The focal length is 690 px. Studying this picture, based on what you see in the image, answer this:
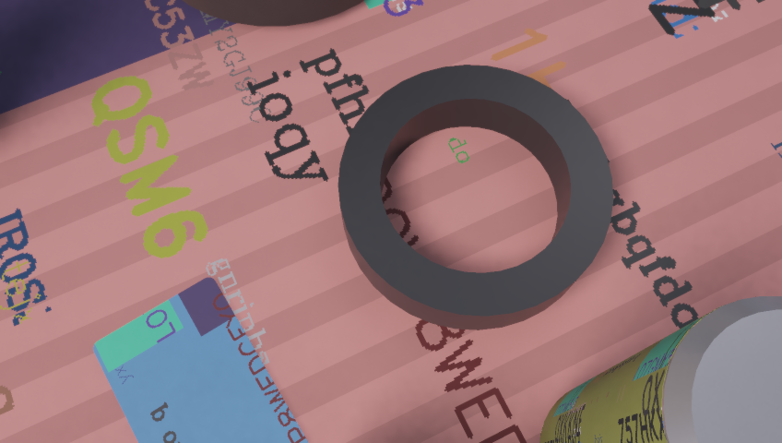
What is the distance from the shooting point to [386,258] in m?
0.264

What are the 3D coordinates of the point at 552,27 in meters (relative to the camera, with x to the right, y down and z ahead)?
(0.078, -0.093, 0.331)

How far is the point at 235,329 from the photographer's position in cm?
27.7

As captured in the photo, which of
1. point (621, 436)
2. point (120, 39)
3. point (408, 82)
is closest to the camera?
point (621, 436)

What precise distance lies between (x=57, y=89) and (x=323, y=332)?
0.169 m

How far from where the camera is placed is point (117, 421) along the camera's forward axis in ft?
0.870

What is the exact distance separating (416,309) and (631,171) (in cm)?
11.6

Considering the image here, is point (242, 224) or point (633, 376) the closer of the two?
point (633, 376)

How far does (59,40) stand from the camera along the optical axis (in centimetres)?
32.8

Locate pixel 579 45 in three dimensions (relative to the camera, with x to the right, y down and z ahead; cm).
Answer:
(8.9, -8.3, 32.7)

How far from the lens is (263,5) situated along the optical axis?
313 mm

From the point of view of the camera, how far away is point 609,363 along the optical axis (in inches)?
10.76

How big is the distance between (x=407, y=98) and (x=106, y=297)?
0.148 m

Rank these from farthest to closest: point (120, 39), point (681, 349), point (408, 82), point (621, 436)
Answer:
1. point (120, 39)
2. point (408, 82)
3. point (621, 436)
4. point (681, 349)

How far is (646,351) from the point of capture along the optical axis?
0.174 m

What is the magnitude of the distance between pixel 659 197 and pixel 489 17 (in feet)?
0.383

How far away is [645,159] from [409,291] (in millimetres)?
127

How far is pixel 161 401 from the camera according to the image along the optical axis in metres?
0.267

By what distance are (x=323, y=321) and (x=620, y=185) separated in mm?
141

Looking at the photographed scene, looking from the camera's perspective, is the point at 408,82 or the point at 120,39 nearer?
the point at 408,82

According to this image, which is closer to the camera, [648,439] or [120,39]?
[648,439]

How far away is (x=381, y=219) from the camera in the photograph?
10.61 inches

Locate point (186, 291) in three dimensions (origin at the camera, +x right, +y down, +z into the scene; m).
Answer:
(-0.084, 0.028, 0.283)
